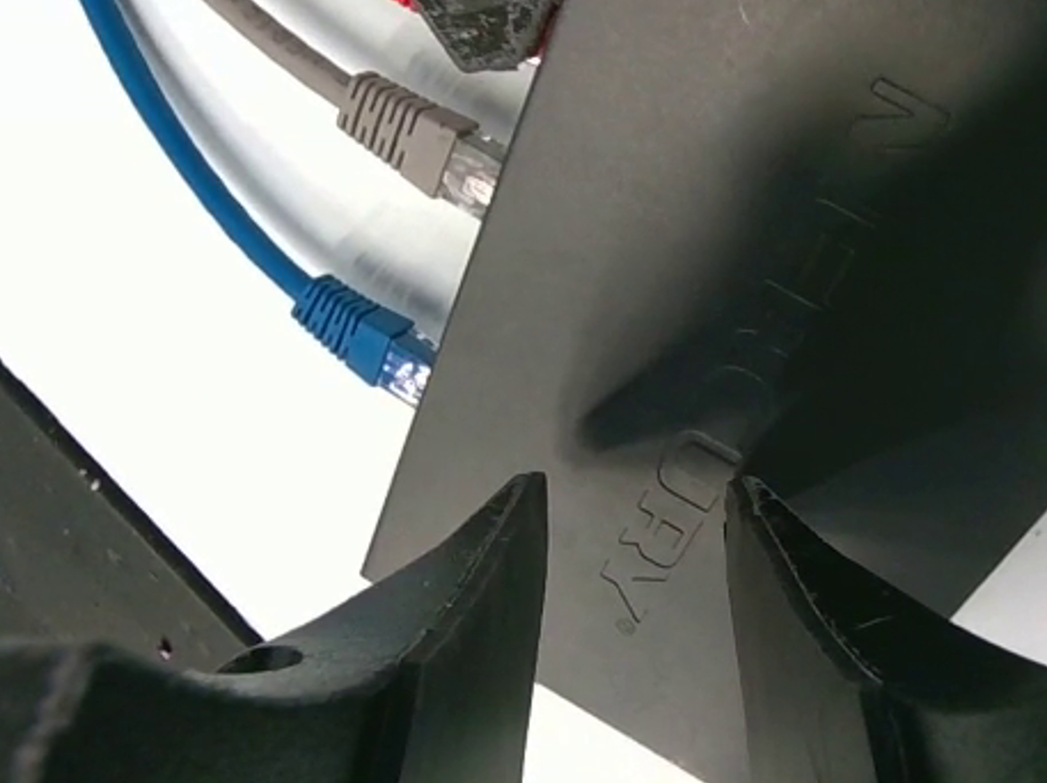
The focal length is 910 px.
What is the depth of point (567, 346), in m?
0.159
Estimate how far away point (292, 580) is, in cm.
24.2
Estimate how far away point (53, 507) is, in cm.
25.5
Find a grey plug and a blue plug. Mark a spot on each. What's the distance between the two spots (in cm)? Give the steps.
Grey plug: at (415, 122), depth: about 15.9 cm
Blue plug: at (360, 328), depth: about 18.4 cm
Difference in the image plane: about 3.8 cm
Depth difference = 18.4 - 15.9 = 2.5 cm
Straight-line distance = sqrt(difference in the image plane^2 + depth difference^2) = sqrt(3.8^2 + 2.5^2) = 4.5 cm
